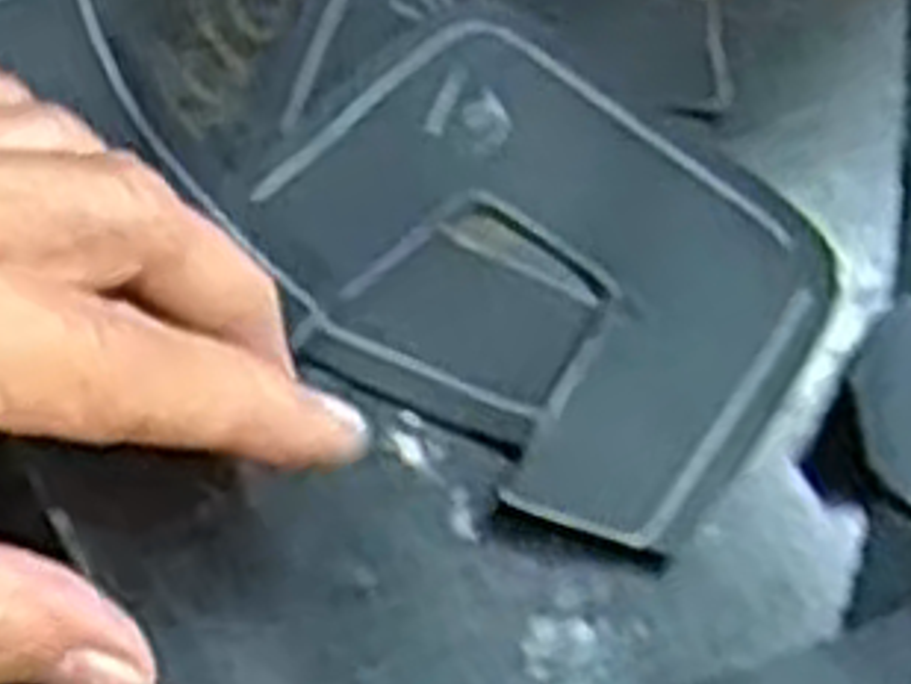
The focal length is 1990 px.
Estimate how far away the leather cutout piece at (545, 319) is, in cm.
34.5
